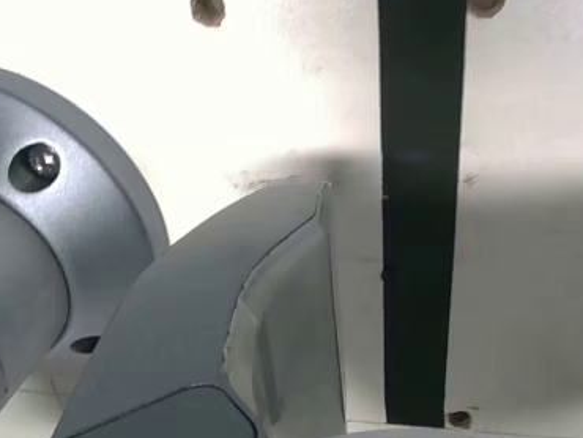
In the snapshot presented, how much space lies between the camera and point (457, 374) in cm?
19.3

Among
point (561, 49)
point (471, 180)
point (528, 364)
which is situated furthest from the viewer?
point (528, 364)

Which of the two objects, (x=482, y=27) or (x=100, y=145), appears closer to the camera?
(x=482, y=27)

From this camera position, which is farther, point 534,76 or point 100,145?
point 100,145

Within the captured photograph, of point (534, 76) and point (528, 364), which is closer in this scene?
point (534, 76)

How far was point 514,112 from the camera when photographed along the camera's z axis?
14.8 centimetres

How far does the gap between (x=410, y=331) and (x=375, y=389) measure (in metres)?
0.029

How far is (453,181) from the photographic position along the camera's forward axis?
16.0 centimetres

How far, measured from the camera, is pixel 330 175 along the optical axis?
6.54 inches

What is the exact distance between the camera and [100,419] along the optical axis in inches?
2.87

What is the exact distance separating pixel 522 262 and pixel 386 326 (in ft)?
0.150

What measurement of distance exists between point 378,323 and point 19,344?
0.101 m

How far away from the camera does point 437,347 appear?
0.189 meters

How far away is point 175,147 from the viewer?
171 mm

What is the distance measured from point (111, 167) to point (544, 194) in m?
0.115

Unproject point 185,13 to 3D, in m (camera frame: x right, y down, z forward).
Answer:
(-0.025, -0.049, 0.152)

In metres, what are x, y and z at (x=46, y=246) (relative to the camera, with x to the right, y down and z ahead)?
(-0.065, 0.007, 0.167)

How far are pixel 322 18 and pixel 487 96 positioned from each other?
0.143 ft

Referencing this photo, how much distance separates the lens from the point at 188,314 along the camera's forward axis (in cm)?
8.6

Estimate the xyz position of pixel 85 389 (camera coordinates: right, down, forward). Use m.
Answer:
(-0.026, 0.021, 0.077)

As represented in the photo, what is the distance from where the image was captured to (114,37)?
0.158m

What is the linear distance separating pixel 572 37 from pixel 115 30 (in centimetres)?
10.9

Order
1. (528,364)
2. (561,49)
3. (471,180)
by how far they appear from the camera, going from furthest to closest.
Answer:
(528,364), (471,180), (561,49)
